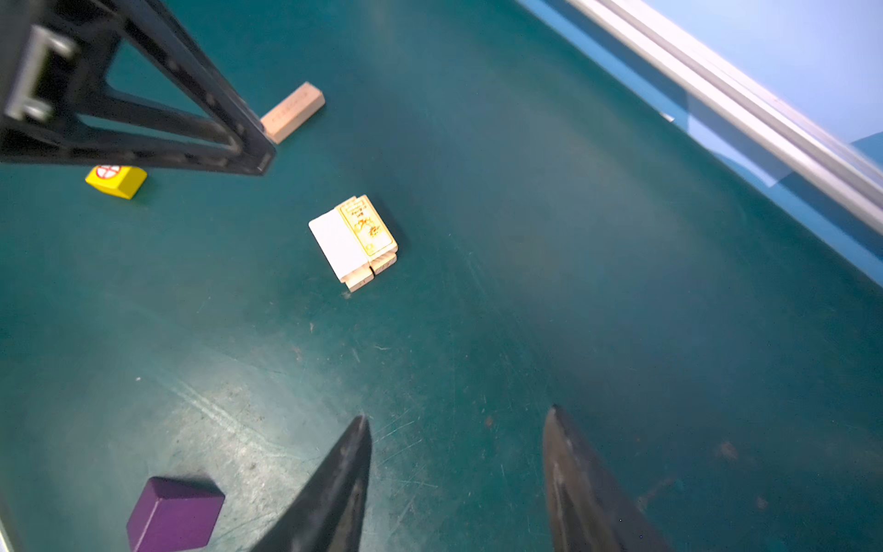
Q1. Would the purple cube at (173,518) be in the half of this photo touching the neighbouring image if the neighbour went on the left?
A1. yes

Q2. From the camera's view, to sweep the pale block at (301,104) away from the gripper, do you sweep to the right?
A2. no

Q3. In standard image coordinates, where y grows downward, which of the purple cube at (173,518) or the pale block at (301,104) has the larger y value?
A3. the purple cube

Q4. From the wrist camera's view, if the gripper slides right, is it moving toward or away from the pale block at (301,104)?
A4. away from

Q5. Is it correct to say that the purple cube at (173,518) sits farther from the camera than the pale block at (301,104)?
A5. no

